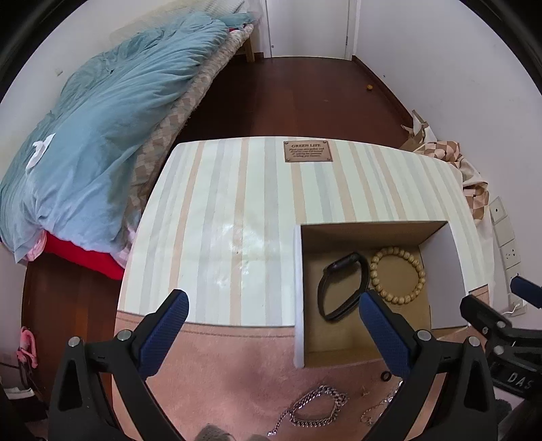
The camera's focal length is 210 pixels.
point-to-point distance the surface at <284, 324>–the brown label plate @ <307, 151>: 25 cm.
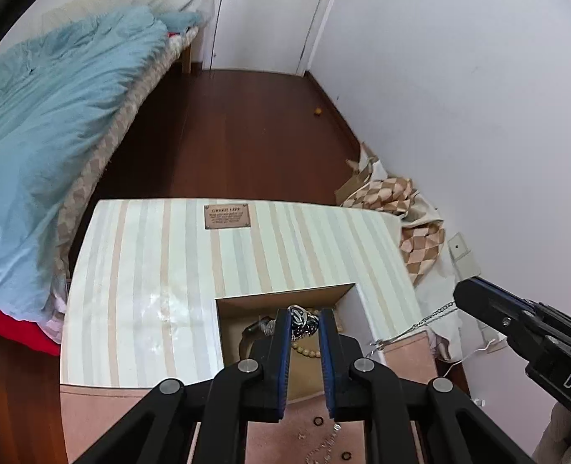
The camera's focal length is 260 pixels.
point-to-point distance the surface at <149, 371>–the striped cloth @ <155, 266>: 15 cm.
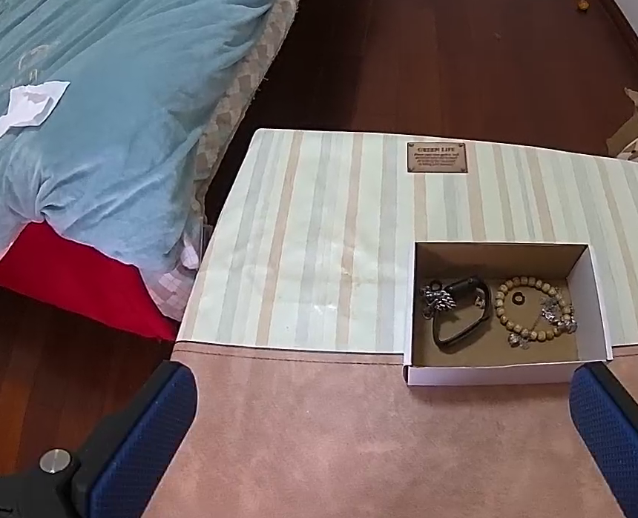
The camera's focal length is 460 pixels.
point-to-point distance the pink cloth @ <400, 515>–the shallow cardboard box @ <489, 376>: 15 cm.
